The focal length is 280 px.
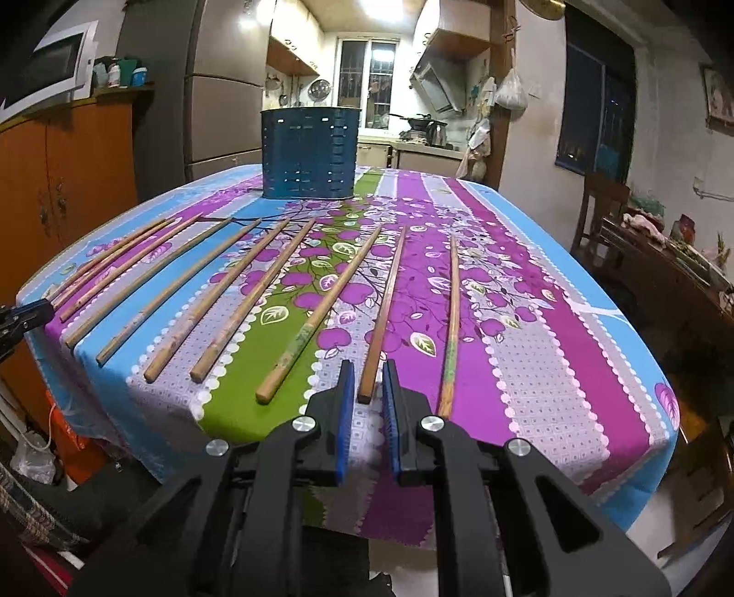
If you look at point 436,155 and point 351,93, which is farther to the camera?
point 351,93

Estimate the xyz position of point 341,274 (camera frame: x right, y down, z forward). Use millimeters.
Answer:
(-20, -21, 206)

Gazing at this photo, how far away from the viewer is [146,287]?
0.183 meters

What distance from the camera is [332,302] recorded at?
0.588ft

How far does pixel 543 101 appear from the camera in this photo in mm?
1066

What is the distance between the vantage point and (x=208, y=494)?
1.88 inches

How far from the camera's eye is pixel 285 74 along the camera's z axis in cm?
239.1

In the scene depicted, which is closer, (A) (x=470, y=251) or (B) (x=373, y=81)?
(A) (x=470, y=251)

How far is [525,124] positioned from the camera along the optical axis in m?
1.165

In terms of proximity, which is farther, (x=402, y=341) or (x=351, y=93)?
(x=351, y=93)

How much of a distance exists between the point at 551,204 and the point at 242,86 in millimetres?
1833

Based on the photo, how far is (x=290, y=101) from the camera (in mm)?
2745

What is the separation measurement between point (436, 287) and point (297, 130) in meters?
0.305

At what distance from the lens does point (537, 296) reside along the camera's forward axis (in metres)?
0.216

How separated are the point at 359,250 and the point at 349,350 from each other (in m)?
0.118

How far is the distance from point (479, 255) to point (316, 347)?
20.1 centimetres

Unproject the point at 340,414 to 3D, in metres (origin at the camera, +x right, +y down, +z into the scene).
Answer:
(-0.009, 0.036, 0.088)
